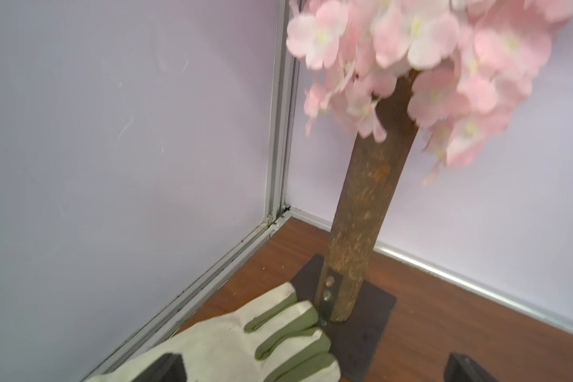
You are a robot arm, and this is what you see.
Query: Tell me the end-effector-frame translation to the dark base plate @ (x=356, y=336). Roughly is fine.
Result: Right: 6 cm; down: 21 cm; forward: 17 cm
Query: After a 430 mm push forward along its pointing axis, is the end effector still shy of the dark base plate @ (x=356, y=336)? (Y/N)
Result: N
